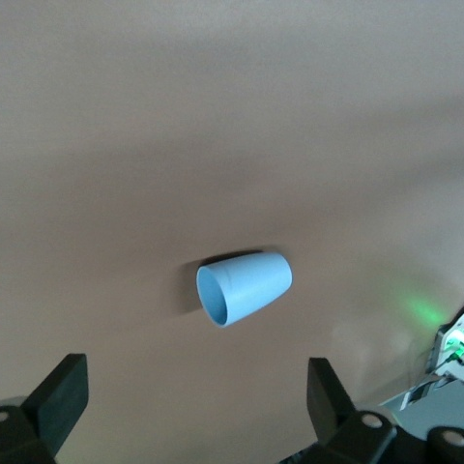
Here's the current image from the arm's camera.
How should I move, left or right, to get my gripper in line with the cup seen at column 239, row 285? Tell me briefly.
Right for the cup seen at column 239, row 285.
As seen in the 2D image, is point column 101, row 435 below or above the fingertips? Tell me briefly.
Point column 101, row 435 appears below the fingertips in the 2D image.
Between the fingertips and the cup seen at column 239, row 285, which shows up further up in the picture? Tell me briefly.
In the picture, the cup seen at column 239, row 285 appears further up.
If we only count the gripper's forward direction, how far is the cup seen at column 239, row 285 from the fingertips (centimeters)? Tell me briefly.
Approx. 27.1 cm.
